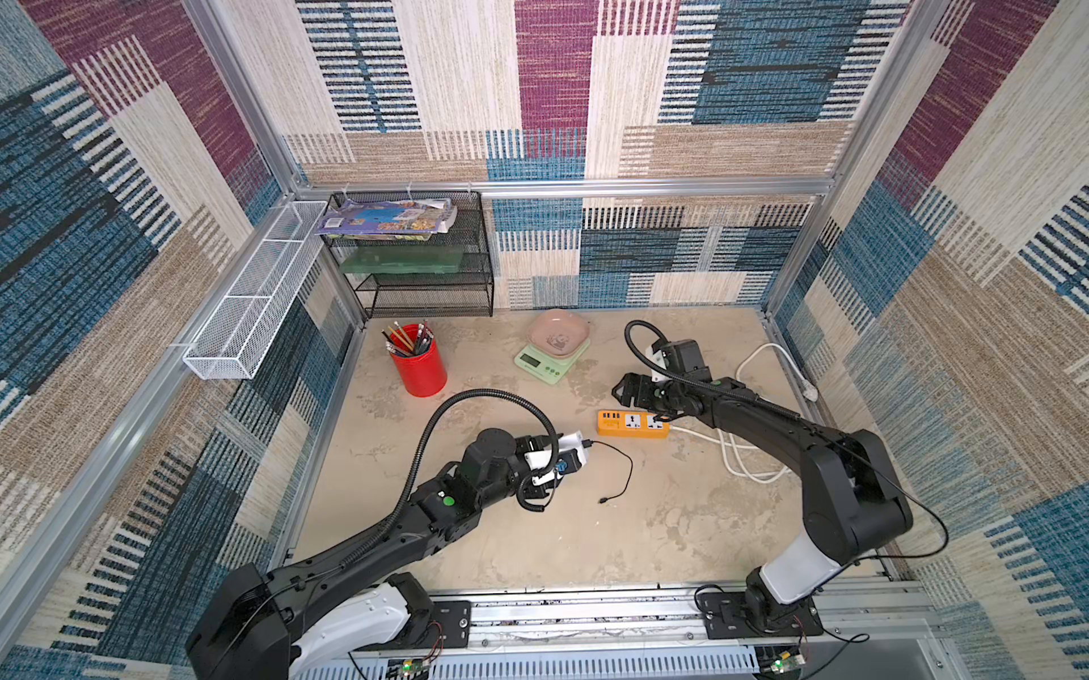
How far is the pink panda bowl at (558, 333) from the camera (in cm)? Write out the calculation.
Endpoints: (528, 333), (588, 333)
True span: about 15.7 cm
Apparent span = 588 - 528 = 60 px
Focal length: about 430 px
Depth = focal length * true span / apparent span = 430 * 15.7 / 60 = 112.5 cm
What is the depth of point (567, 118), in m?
0.854
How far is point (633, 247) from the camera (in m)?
1.124
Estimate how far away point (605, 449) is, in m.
0.750
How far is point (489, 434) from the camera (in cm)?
61.5
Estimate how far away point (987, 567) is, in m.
0.665
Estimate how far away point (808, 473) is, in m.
0.481
